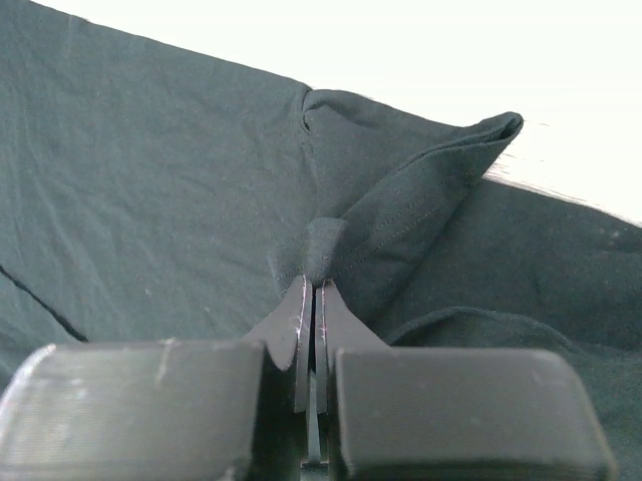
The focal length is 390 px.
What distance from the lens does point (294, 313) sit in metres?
0.104

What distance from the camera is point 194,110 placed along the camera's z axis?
0.843 feet

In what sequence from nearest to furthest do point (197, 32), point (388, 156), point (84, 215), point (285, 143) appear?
1. point (388, 156)
2. point (285, 143)
3. point (197, 32)
4. point (84, 215)

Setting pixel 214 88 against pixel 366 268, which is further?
pixel 214 88

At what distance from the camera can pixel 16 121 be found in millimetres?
345

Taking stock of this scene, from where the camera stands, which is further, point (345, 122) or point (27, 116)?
point (27, 116)

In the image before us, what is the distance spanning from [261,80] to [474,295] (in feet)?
0.556

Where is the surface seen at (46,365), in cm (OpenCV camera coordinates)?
(-2.4, 1.1, 3.3)

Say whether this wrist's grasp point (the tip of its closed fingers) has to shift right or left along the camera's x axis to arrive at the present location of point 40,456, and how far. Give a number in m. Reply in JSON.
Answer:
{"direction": "left", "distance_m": 0.018}

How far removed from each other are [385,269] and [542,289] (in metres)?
0.070

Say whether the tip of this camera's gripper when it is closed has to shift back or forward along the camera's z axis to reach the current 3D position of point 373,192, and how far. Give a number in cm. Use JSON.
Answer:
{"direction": "forward", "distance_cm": 2.4}

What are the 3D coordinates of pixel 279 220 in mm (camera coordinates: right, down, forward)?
(-25, -11, 232)

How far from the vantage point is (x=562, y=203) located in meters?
0.170

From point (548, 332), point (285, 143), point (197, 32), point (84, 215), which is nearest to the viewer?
point (548, 332)

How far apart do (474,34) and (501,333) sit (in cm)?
13.9

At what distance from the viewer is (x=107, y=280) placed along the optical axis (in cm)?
30.1

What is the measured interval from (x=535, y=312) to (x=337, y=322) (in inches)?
4.78

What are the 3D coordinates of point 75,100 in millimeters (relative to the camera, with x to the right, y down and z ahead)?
(-197, -111, 310)

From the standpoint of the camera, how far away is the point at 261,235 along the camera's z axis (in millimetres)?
238

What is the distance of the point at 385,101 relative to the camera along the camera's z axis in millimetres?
202

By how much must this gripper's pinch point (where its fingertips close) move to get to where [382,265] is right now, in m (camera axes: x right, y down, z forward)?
(0.030, -0.007, 0.029)

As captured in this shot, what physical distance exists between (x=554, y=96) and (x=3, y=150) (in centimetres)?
43.6

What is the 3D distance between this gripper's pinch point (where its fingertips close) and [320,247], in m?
0.017

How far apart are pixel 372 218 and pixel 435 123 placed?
6.1 centimetres

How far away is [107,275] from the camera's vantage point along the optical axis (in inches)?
11.86

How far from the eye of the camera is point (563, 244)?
171 millimetres

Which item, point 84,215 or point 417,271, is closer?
point 417,271
